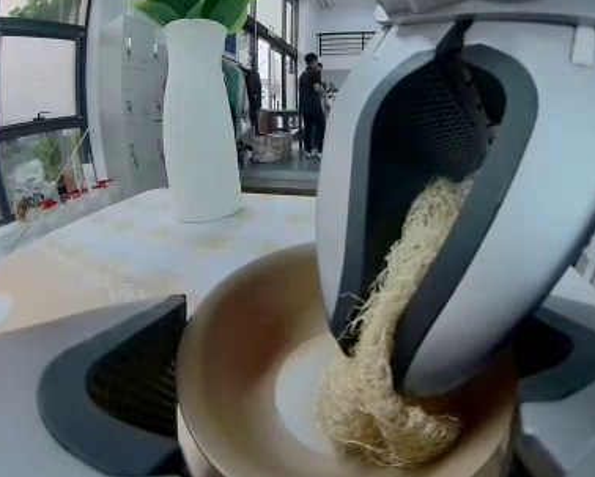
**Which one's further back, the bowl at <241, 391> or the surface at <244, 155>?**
the surface at <244, 155>

